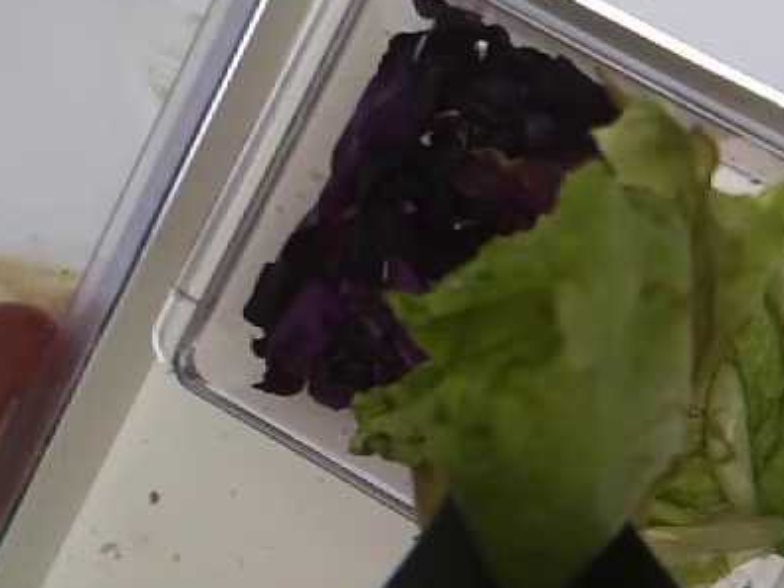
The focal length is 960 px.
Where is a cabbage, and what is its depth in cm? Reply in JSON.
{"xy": [412, 196], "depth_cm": 27.8}
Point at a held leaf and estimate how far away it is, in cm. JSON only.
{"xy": [569, 363], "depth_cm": 9.2}
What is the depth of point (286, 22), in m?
0.290
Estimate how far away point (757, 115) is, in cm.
27.0
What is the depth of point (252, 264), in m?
0.289
